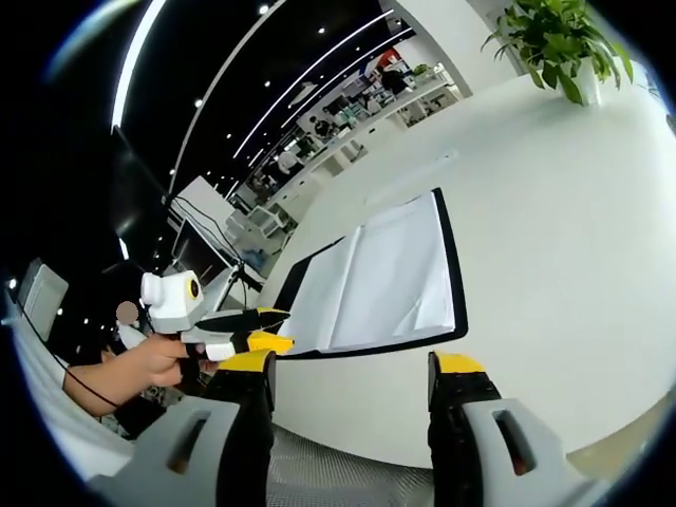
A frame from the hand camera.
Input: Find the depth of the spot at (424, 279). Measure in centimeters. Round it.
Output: 28 cm
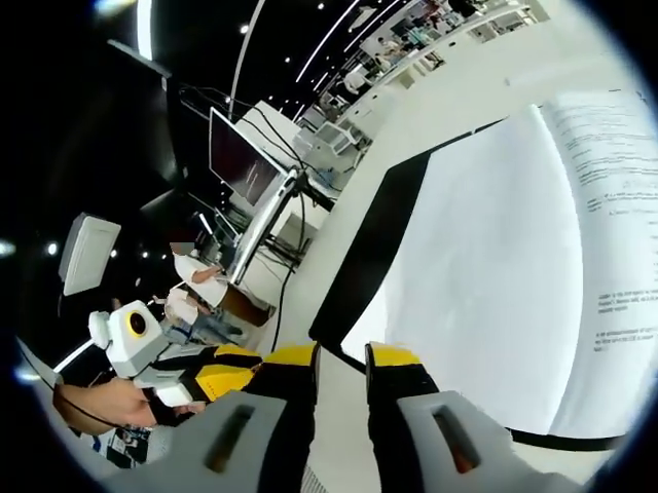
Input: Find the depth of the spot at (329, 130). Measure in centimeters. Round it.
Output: 282 cm
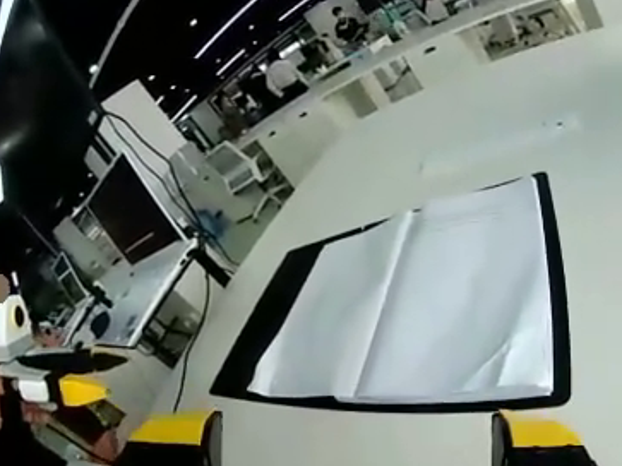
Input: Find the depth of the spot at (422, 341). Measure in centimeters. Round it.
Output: 32 cm
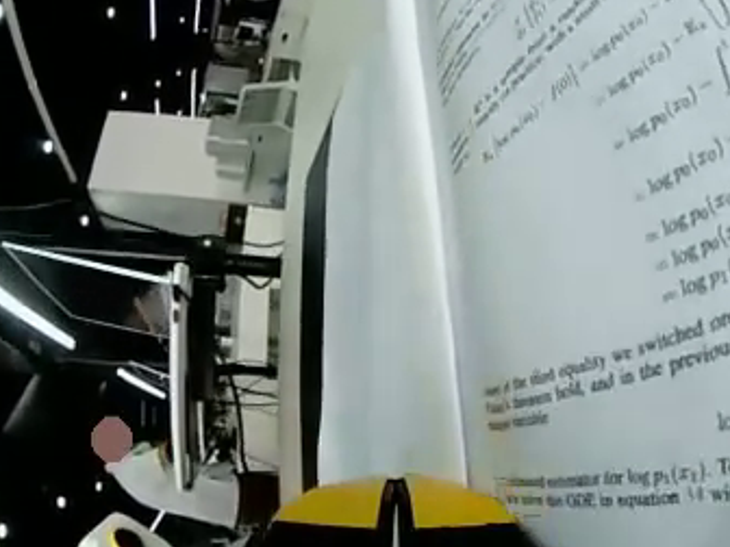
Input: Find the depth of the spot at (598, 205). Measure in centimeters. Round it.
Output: 7 cm
